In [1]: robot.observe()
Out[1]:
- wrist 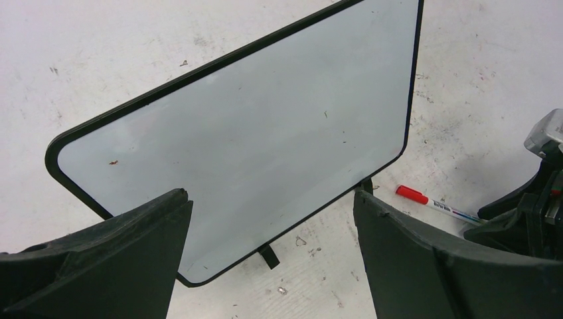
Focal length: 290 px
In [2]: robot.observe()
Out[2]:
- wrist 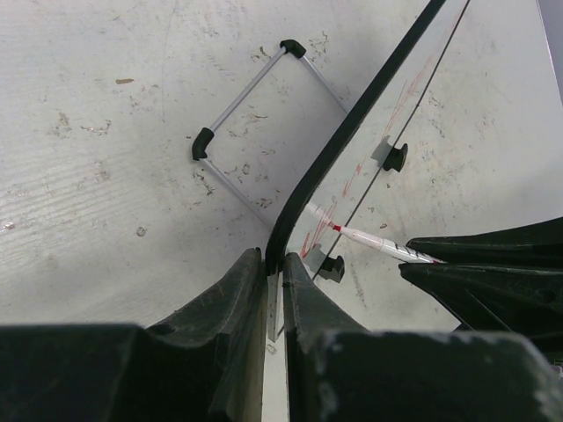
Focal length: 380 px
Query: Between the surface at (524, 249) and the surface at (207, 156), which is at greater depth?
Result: surface at (207, 156)
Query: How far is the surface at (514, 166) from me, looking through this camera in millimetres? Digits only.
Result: 556
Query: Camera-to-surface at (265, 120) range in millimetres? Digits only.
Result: 335
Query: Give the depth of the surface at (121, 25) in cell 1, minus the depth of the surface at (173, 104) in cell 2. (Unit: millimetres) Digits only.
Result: 85
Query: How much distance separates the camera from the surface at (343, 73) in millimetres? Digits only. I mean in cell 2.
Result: 389
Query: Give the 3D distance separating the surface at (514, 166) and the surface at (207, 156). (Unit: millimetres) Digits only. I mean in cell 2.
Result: 477
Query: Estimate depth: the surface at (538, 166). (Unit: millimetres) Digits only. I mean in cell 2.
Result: 593
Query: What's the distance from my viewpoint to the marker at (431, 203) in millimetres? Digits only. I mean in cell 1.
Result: 380
